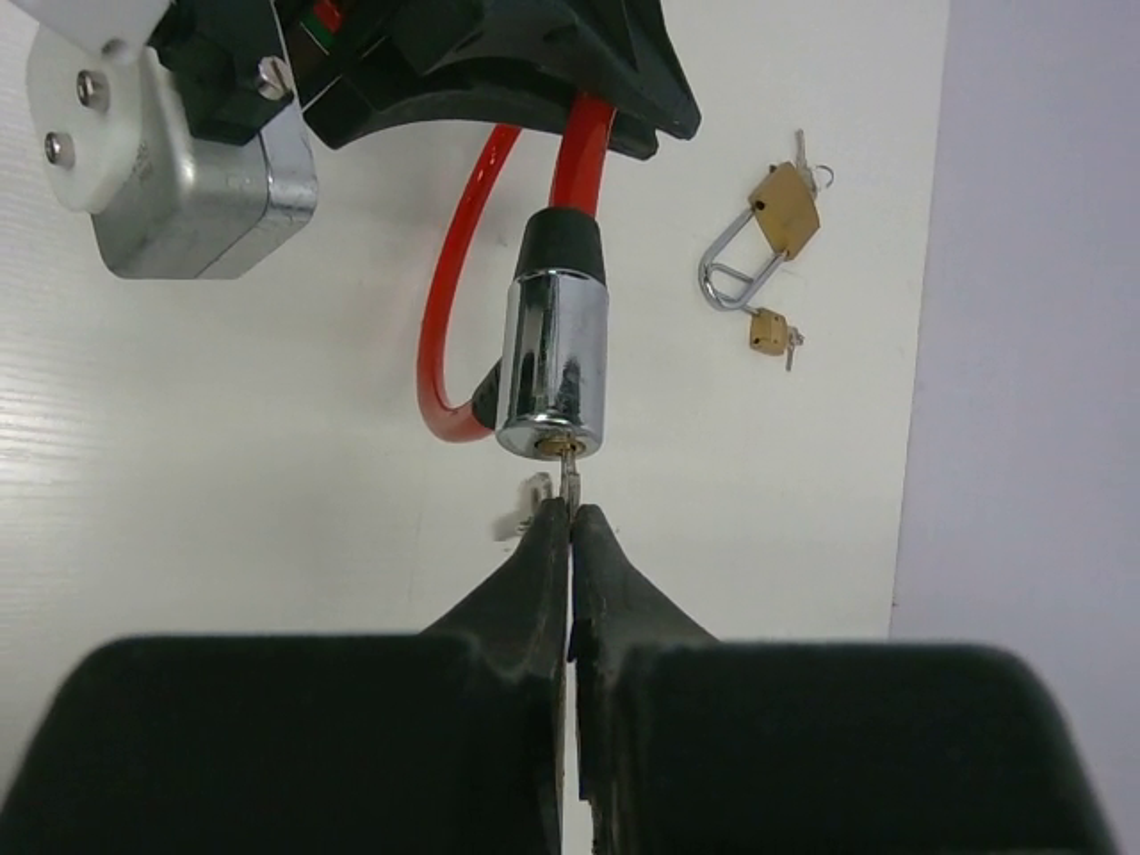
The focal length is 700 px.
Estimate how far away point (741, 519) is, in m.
0.51
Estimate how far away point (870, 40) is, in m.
0.58
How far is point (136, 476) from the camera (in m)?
0.29
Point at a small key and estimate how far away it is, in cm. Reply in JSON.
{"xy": [797, 339], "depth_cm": 52.8}
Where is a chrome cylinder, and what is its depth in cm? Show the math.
Position in the image: (553, 387)
Edge pixels: (548, 457), (558, 271)
Span in pixels = √((558 − 548)² + (457 − 271)²) = 186 px
True span ≈ 4.3 cm
Depth = focal length × true span ÷ span in pixels = 700 × 4.3 ÷ 186 = 16.2 cm
